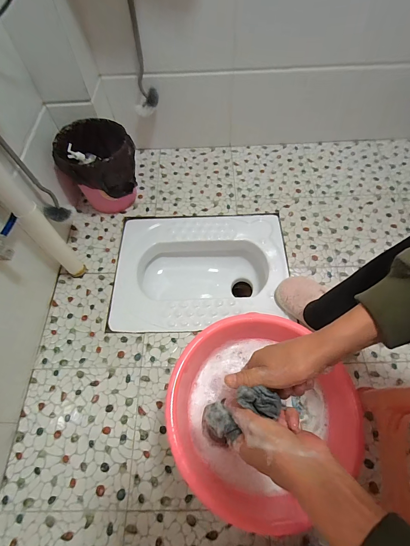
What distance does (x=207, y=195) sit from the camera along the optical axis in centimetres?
106.4

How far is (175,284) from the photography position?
1.015m

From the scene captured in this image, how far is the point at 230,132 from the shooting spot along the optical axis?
1199mm

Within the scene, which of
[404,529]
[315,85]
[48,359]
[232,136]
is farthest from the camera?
[232,136]

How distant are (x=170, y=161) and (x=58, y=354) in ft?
2.704

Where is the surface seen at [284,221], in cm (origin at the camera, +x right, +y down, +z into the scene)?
(27.8, -18.0, 98.4)

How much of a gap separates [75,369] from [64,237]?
46.5cm

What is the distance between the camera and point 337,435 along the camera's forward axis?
1.696 ft

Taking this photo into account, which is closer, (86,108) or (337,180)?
(86,108)

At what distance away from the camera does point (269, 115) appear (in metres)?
1.135

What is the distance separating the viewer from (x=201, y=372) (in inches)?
21.81

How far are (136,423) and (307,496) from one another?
53.9 cm

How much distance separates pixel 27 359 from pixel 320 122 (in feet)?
4.534

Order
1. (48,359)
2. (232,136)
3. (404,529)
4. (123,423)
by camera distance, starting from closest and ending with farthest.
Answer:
(404,529) < (123,423) < (48,359) < (232,136)

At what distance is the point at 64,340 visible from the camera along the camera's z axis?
803mm

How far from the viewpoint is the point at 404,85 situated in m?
1.060

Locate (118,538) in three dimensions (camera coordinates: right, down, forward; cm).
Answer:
(-18.0, 55.5, 58.6)

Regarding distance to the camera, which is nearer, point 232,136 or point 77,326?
point 77,326

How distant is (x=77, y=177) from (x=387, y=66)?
3.589ft

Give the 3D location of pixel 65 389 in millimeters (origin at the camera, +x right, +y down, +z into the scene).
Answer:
(-364, 306, 734)

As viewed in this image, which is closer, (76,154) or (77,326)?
(77,326)

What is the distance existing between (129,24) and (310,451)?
1092mm

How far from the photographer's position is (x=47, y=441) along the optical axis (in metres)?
0.679
